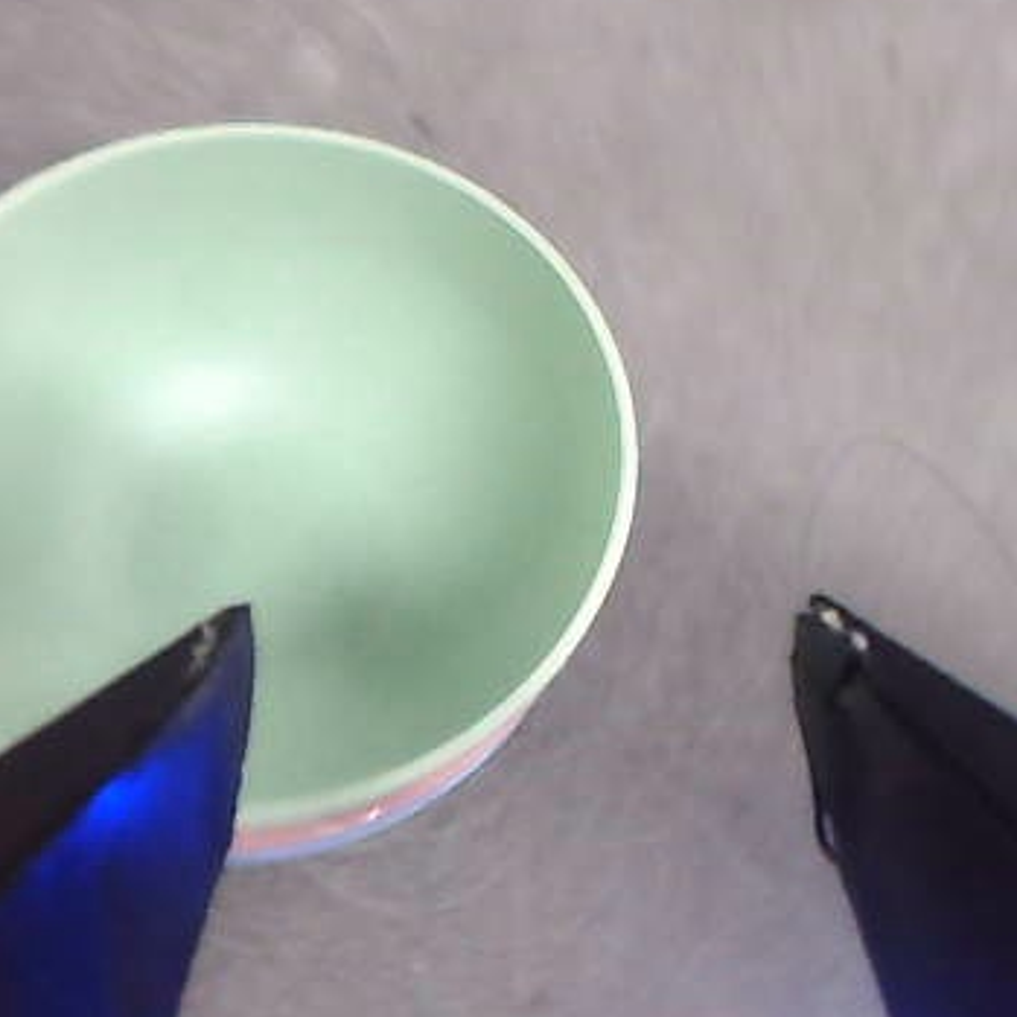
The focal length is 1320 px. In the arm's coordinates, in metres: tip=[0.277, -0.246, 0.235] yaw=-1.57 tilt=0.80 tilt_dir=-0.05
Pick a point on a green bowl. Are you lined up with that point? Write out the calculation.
Green bowl: pixel (278, 368)
Where the gripper would land if it went straight down: (485, 860)
Offset right in the image ≈ -0.057 m
Offset up in the image ≈ 0.118 m
Image right, in the arm's axes = (cos(yaw), sin(yaw)) = (cos(-1.57), sin(-1.57)) = (0.001, -1.000)
Image up, in the arm's axes = (-sin(yaw), cos(yaw)) = (1.000, 0.001)
Move = offset right · image right + offset up · image up = -0.057 · (0.001, -1.000) + 0.118 · (1.000, 0.001) = (0.118, 0.057) m
Target = tip + move = (0.277, -0.246) + (0.118, 0.057) = (0.395, -0.189) m
Length of the move = √(0.118² + 0.057²) = 0.131 m
Lined up (within 0.02 m)? 0.131 ≥ 0.02, so no
